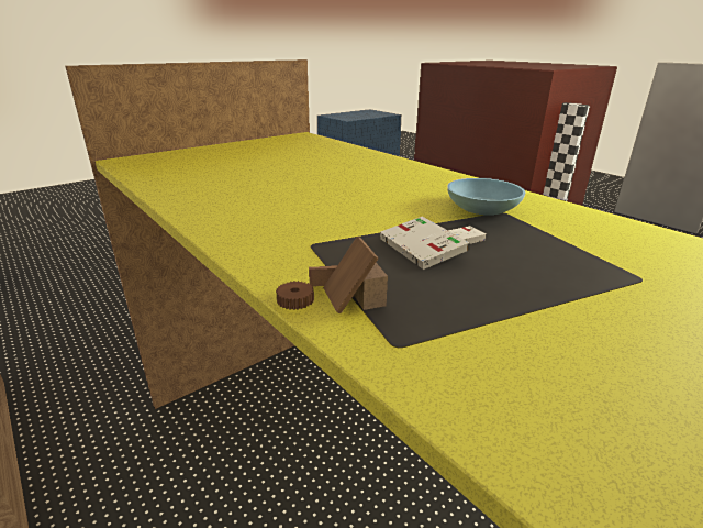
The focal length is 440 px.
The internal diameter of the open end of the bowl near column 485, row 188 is 0.146m.
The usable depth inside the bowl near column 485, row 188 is 0.035m.
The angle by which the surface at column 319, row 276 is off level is 90°.
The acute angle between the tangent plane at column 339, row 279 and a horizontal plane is 56°.
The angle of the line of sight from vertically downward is 63°.
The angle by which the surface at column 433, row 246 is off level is 9°.
